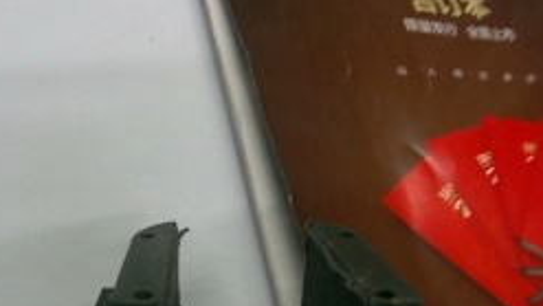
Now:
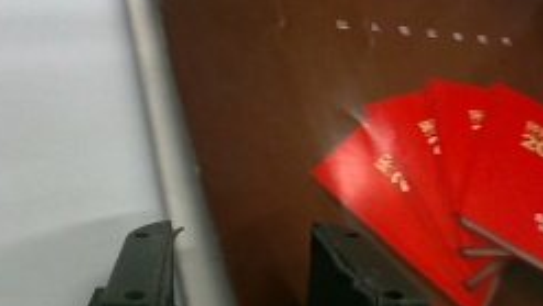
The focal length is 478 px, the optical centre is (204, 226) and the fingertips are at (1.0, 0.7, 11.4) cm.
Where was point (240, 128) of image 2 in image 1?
[319, 163]
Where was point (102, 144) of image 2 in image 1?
[200, 177]
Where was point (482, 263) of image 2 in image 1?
out of view
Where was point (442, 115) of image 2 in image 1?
[498, 148]
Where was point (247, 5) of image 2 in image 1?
[321, 56]
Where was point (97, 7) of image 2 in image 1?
[194, 63]
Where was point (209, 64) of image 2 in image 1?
[292, 109]
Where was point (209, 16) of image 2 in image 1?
[290, 67]
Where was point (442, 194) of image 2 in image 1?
[502, 220]
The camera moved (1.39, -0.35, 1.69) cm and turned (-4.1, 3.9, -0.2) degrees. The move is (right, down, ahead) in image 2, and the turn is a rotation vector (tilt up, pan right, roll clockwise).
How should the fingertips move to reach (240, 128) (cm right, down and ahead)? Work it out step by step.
Match in image 1: (319, 163)
Lens distortion: small
With the camera's turn undone = (319, 163) rotated by (4.1, -3.9, 0.2) degrees = (287, 129)
Shift in x = 287 − 240 = 47 px
Pixels from centre = 287 − 204 = 83 px
Depth = (focal length × move right − pixels from centre × move ahead) / shift = (478 × 1.39 − 83 × 1.69) / 47 = (664.42 − 140.27) / 47 = 524.15 / 47 = 11.2 cm
Right of the camera = (x − centre x) × depth / focal length = (240 − 204) × 11.2 / 478 = 0.8 cm
Down from the camera = (y − centre y) × depth / focal length = (128 − 226) × 11.2 / 478 = -2.3 cm
From the fingertips = (right, down, depth) − fingertips = (0.8, -2.3, 11.2) − (1.0, 0.7, 11.4) = (-0.2, -3.0, -0.2) cm
Would closing now pinch that exact spot? no
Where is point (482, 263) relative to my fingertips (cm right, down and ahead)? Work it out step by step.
Match in image 1: out of view, so can't triangulate
Depth ≈ 13.3 cm
Right of the camera = (x − centre x) × depth / focal length = (482 − 204) × 13.3 / 478 = 7.7 cm
Down from the camera = (y − centre y) × depth / focal length = (263 − 226) × 13.3 / 478 = 1.0 cm
From the fingertips = (right, down, depth) − fingertips = (7.7, 1.0, 13.3) − (1.0, 0.7, 11.4) = (6.7, 0.3, 1.9) cm
Would closing now pinch that exact spot? no
